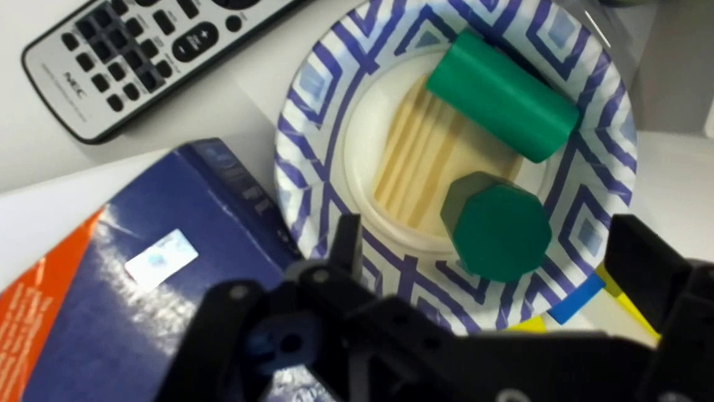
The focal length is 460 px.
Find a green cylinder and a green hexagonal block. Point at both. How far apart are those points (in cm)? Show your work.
Green cylinder: pixel (480, 82), depth ≈ 18.8 cm
Green hexagonal block: pixel (493, 216), depth ≈ 17.6 cm
Gap in the image plane ≈ 5.4 cm
Depth gap = 18.8 - 17.6 = 1.2 cm
Straight-line distance = sqrt(gap in the image plane^2 + depth gap^2) = sqrt(5.4^2 + 1.2^2) = 5.5 cm
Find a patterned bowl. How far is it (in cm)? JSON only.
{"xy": [402, 27], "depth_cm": 19.0}
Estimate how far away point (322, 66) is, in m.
0.181
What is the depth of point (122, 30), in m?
0.194
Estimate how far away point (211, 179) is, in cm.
18.1
